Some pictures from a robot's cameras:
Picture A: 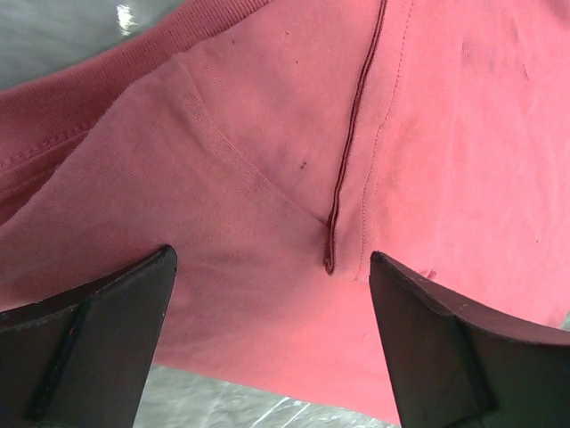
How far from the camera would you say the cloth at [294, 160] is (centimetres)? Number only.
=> 15.9
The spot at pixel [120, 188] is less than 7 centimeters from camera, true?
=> no
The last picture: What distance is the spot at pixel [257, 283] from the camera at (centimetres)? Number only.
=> 17.6
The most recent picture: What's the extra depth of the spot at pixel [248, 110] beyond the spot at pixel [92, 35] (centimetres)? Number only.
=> 3.1
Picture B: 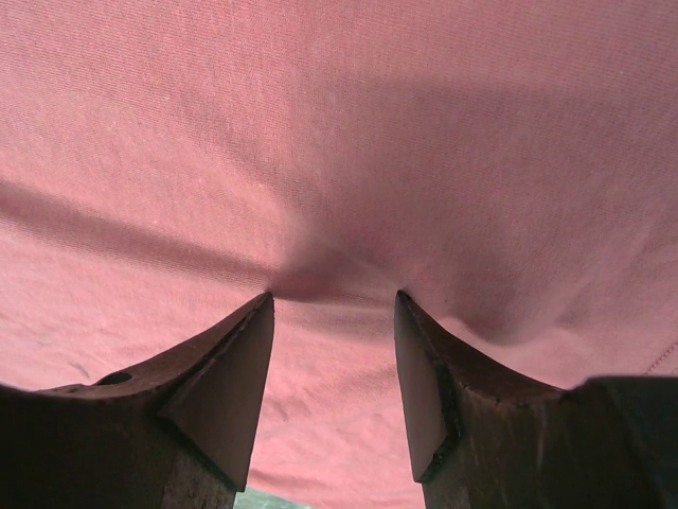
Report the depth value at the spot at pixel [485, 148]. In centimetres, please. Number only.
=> 10.6
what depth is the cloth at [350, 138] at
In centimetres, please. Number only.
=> 11.1
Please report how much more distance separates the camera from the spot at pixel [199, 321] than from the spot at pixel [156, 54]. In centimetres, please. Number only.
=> 7.7
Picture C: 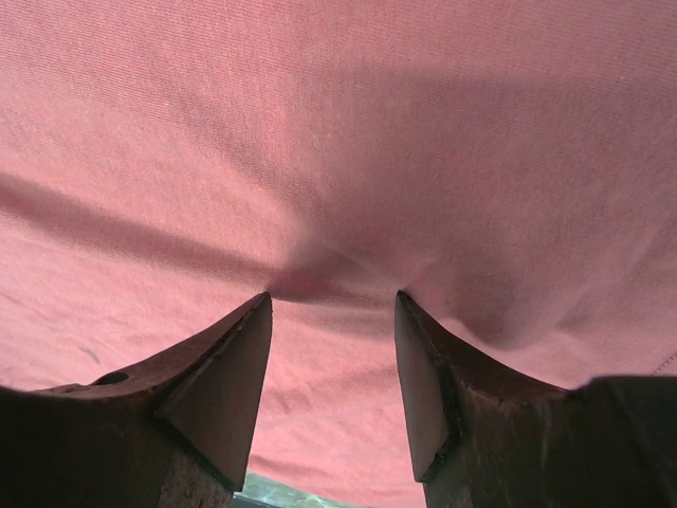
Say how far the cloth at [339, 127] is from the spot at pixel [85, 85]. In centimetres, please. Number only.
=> 7.6
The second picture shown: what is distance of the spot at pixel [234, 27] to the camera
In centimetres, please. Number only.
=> 9.8
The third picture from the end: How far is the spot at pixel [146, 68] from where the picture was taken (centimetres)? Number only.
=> 11.7
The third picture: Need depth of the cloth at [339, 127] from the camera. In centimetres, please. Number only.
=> 10.9
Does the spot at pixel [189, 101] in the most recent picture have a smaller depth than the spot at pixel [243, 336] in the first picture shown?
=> yes
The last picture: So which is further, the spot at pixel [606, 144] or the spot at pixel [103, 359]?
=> spot at pixel [103, 359]
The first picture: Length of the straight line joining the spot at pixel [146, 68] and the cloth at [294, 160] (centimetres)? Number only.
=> 7.1
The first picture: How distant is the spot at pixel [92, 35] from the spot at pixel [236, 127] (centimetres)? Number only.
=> 5.6
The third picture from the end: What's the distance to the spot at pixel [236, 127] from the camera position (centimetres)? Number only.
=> 13.9
